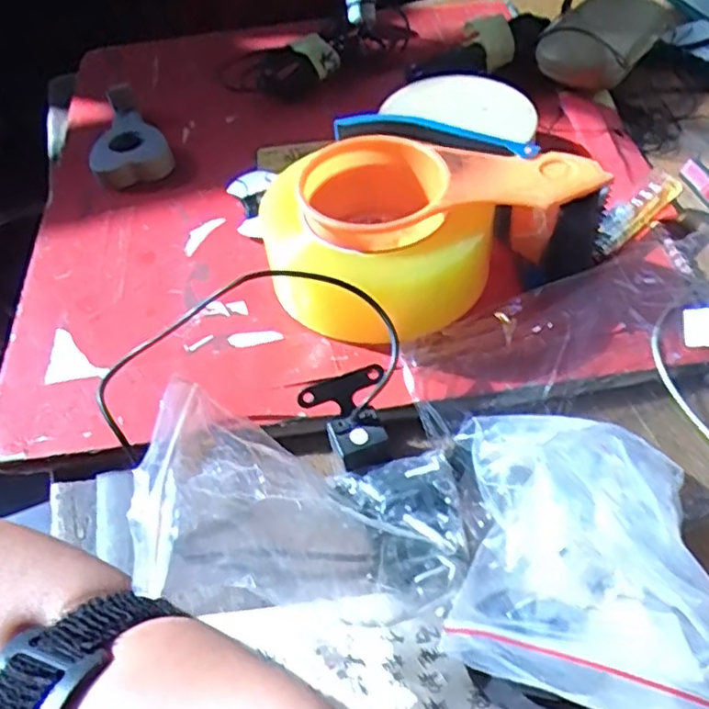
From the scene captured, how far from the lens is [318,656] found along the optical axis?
0.254 m

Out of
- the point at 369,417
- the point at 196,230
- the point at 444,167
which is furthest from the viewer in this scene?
the point at 196,230

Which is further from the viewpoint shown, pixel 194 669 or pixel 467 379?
pixel 467 379

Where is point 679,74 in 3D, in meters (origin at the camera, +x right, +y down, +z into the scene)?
(0.252, -0.217, 0.508)

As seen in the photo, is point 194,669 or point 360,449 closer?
point 194,669

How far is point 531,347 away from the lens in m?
0.318

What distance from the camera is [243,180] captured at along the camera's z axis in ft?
1.421

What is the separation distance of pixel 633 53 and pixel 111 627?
0.505m

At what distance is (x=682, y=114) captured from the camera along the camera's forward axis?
0.480m

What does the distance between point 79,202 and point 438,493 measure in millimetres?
315

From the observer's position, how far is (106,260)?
0.398m

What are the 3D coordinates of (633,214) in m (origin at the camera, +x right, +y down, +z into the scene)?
(0.163, -0.082, 0.382)

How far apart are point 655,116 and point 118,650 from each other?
1.587 feet

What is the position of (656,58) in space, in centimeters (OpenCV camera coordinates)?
(24.1, -23.7, 52.3)

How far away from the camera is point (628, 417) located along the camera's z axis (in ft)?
1.051

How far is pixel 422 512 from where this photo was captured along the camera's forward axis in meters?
0.279

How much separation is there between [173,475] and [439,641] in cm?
12.4

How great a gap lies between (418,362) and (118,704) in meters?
0.196

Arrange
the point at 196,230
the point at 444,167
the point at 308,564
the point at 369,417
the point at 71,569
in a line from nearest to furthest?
the point at 71,569 < the point at 308,564 < the point at 369,417 < the point at 444,167 < the point at 196,230

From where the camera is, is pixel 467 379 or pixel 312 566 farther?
pixel 467 379

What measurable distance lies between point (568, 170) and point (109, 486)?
0.272 meters

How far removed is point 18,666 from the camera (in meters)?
0.192

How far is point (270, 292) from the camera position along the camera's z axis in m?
0.364
